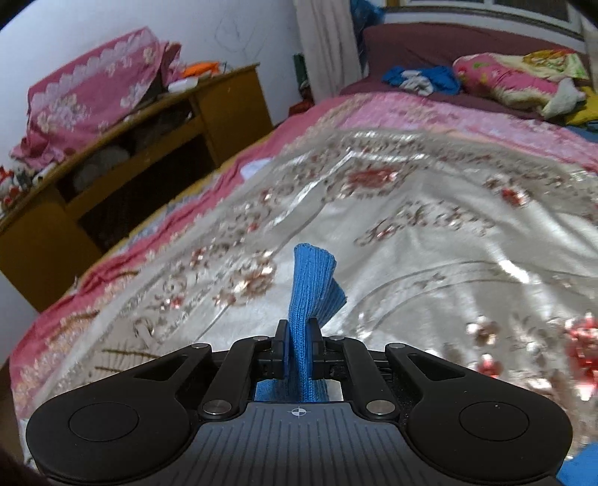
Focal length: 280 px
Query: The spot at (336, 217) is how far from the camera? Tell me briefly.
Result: The camera depth at the spot at (336, 217) is 0.431 metres.
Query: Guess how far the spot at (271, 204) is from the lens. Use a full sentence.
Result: In this image, the depth of the spot at (271, 204) is roughly 0.497 metres.
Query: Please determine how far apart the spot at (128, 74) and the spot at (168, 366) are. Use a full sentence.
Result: Measured in 3D, the distance from the spot at (128, 74) to the spot at (168, 366) is 1.415 metres.
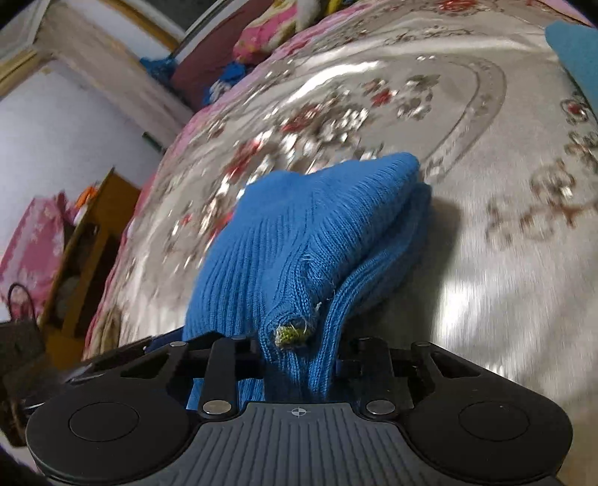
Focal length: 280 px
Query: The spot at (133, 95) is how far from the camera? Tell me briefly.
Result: The camera depth at the spot at (133, 95) is 1.736 metres.
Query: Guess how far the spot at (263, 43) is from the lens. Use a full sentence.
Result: In this image, the depth of the spot at (263, 43) is roughly 1.228 metres.
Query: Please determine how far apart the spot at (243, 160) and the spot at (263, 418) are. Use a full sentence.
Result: Measured in 3D, the distance from the spot at (243, 160) to the spot at (263, 418) is 0.459 metres.
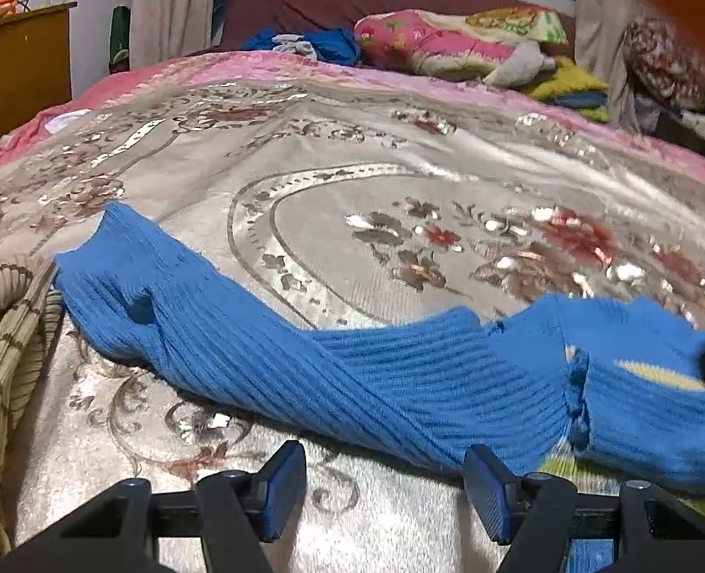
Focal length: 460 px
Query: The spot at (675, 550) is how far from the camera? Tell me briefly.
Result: The camera depth at the spot at (675, 550) is 0.053 metres.
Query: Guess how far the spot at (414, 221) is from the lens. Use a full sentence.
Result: In this image, the depth of the spot at (414, 221) is roughly 0.367 metres.
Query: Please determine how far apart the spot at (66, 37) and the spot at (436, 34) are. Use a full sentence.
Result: Measured in 3D, the distance from the spot at (66, 37) to the spot at (436, 34) is 1.208 metres.
